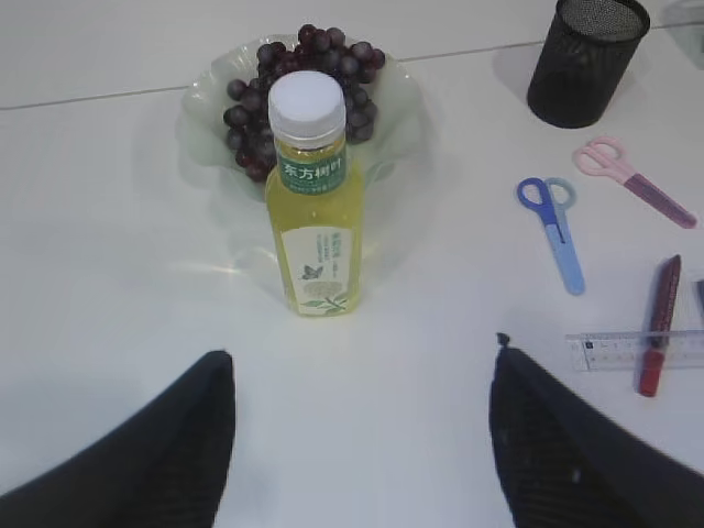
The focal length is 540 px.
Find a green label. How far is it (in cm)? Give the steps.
Pixel: (321, 176)
Endpoints: (281, 176), (346, 169)
Size in pixels = sqrt((346 - 281)**2 + (176 - 169)**2) = 65 px
Physical size ~ 3.8 cm
Distance = focal length * physical size / size in pixels = 540 * 3.8 / 65 = 31.6 cm
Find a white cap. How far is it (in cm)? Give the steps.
Pixel: (306, 101)
Endpoints: (306, 70), (306, 149)
Size in pixels = 149 - 70 = 79 px
Physical size ~ 4.3 cm
Distance = focal length * physical size / size in pixels = 540 * 4.3 / 79 = 29.4 cm
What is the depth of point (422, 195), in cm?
51.0
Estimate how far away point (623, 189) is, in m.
0.513
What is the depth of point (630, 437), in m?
0.083
